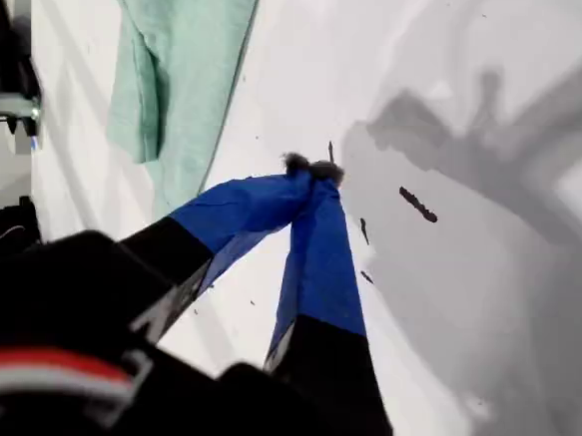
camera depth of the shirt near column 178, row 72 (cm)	25.8
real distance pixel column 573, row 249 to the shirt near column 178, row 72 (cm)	20.4
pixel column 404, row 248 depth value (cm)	17.1
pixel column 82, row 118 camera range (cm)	43.3
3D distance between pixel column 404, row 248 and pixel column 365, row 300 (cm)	3.1
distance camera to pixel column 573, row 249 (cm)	12.7
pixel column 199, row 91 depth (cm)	24.8
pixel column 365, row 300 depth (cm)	19.0
